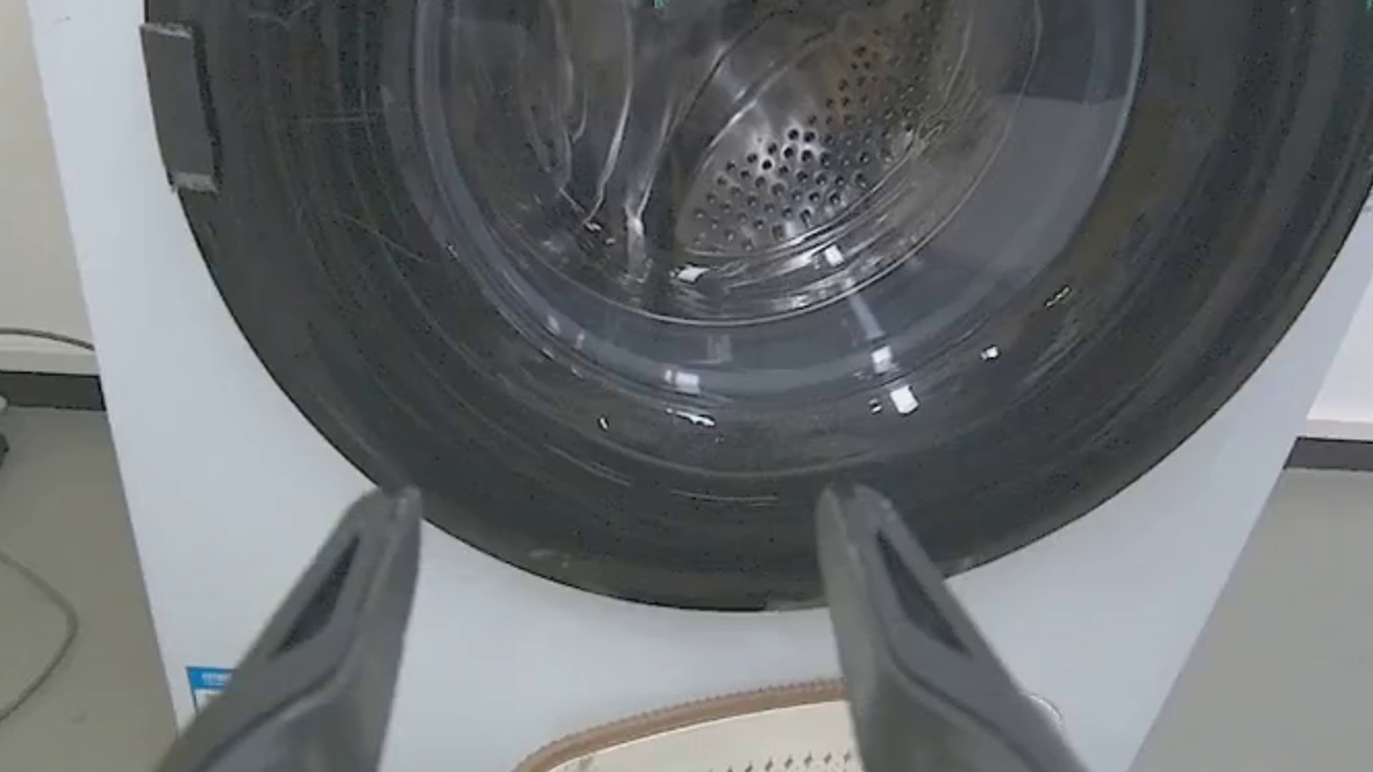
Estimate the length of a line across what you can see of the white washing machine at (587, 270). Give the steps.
True size ≈ 59.8 cm
Endpoints: (83, 270), (1369, 270)
Size in pixels = 1369 - 83 = 1286 px
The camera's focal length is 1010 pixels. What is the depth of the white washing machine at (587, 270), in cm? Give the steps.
Depth = focal length × true size / size in pixels = 1010 × 59.8 / 1286 = 47.0 cm
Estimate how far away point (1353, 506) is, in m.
1.104
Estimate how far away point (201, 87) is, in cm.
37.6
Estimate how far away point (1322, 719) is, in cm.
81.9
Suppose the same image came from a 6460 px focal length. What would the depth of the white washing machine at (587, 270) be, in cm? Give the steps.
Depth = focal length × true size / size in pixels = 6460 × 59.8 / 1286 = 300.4 cm
